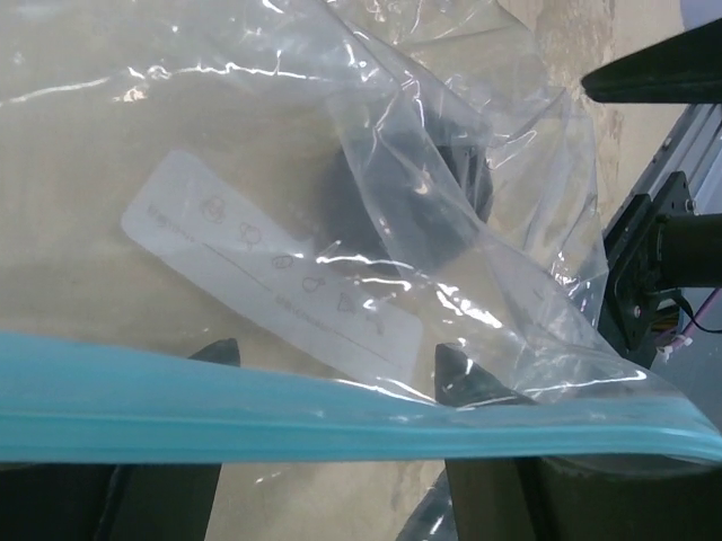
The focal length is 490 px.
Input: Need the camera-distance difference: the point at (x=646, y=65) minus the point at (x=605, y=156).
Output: -24.4 cm
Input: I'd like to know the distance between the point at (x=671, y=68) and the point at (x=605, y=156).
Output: 27.3 cm
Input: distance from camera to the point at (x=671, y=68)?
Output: 14.1 cm
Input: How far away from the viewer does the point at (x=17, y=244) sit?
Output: 13.9 cm
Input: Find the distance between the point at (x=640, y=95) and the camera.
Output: 14.6 cm
